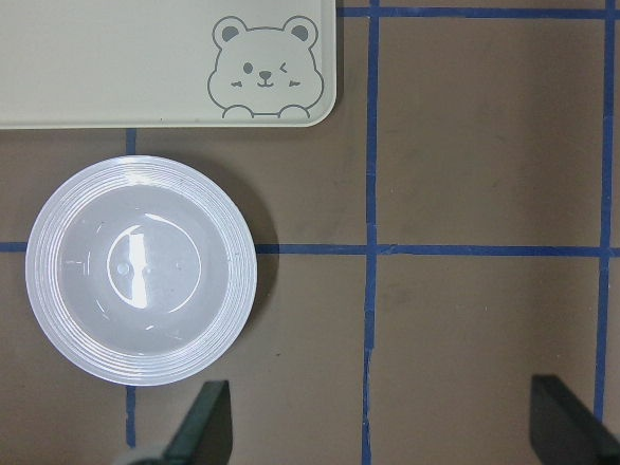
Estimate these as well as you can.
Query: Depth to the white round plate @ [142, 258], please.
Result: The camera is 50.1cm from the white round plate @ [142, 258].
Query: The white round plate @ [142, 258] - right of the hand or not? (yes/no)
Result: No
